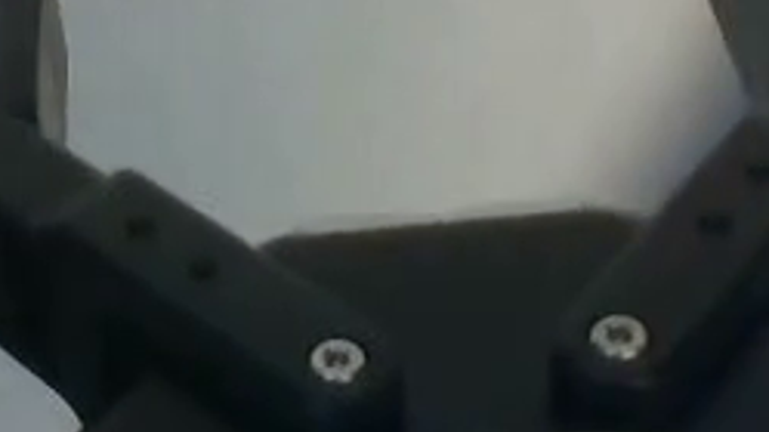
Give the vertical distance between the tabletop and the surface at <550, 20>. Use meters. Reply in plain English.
Its height is 0.000 metres.
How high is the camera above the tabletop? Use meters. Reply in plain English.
It's 0.365 metres up.
